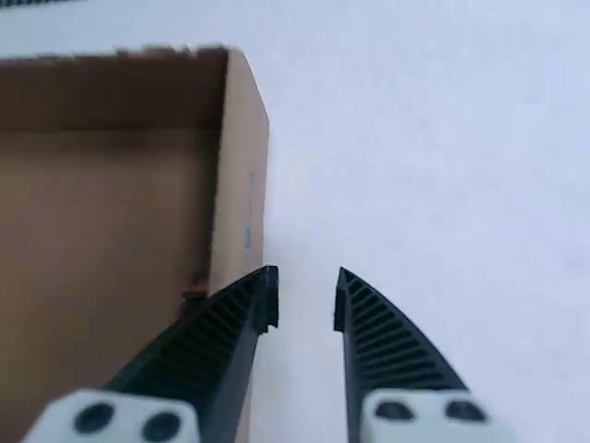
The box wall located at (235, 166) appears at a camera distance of 6 inches.
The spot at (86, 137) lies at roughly 8 inches from the camera.
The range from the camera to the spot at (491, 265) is 6 inches.
